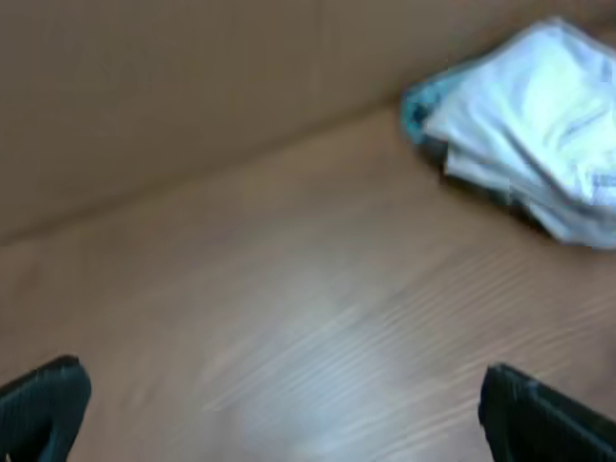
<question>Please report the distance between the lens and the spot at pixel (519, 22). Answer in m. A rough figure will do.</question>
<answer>0.66 m</answer>
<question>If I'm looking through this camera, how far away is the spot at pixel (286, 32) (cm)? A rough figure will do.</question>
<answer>46 cm</answer>
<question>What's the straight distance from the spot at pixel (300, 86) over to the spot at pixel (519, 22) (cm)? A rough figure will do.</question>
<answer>38 cm</answer>
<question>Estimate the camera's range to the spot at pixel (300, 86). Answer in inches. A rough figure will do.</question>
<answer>22 in</answer>
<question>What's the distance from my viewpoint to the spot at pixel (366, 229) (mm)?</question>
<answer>536 mm</answer>
